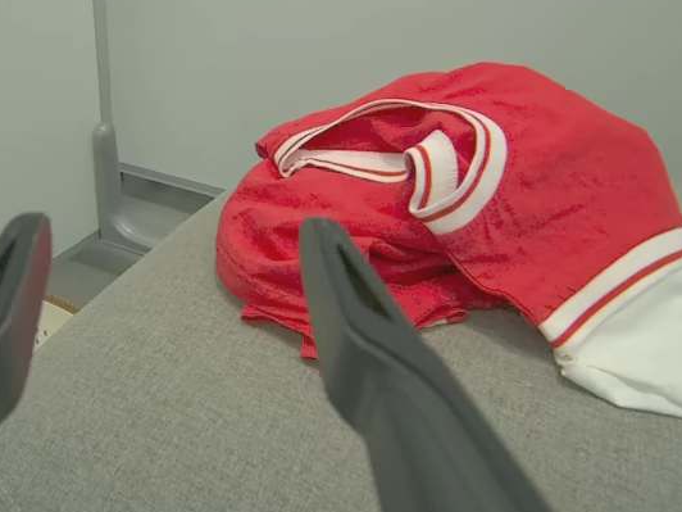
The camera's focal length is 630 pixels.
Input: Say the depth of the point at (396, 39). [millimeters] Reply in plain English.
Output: The camera is 857 mm from the point at (396, 39).
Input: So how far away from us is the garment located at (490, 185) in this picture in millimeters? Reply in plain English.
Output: That's 334 mm.
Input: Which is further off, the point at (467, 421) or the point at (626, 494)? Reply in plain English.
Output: The point at (626, 494) lies farther out.
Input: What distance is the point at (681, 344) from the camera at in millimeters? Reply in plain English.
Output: Close to 337 mm.
